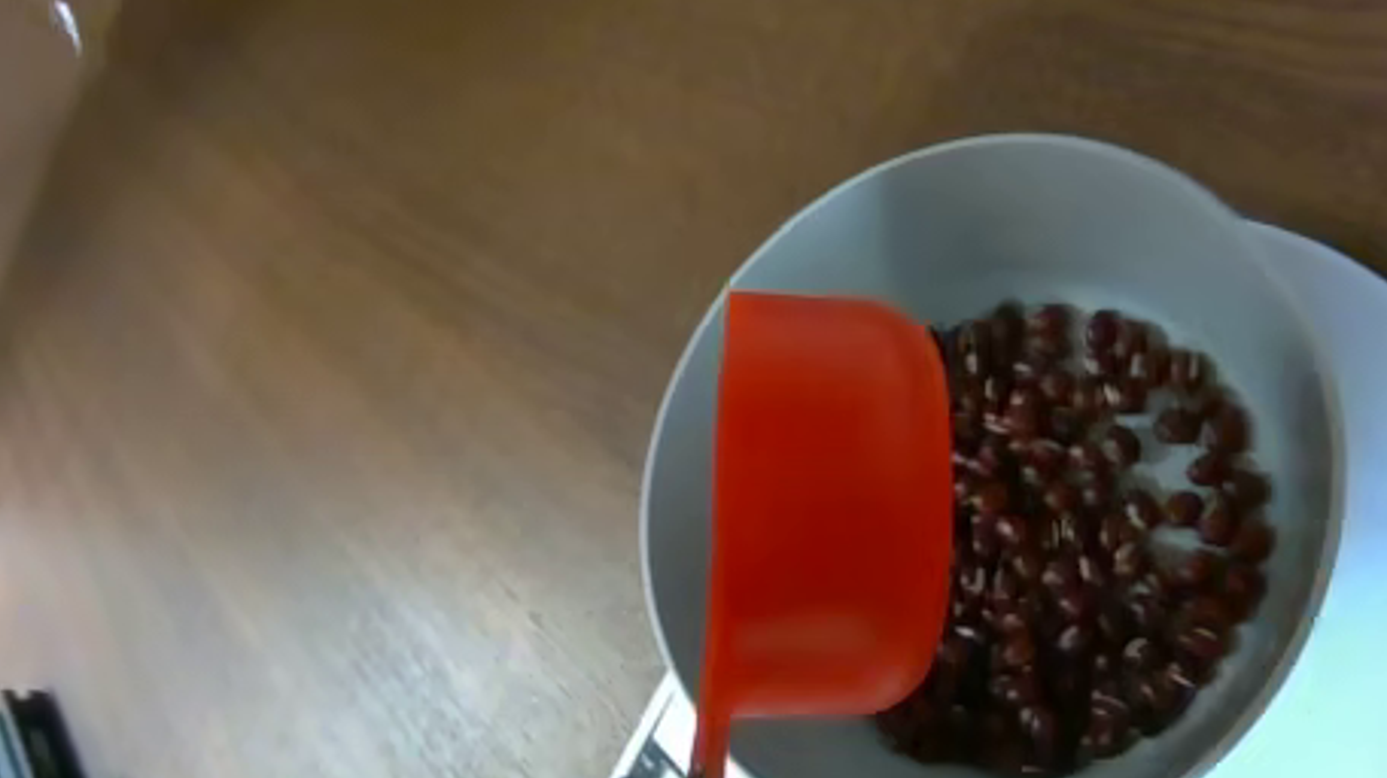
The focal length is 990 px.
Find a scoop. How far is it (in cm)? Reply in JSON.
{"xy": [828, 530], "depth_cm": 12.5}
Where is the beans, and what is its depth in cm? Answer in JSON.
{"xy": [1093, 572], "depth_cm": 18.1}
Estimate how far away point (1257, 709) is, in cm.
12.8
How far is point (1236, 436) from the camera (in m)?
0.174
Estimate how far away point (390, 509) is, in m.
0.396
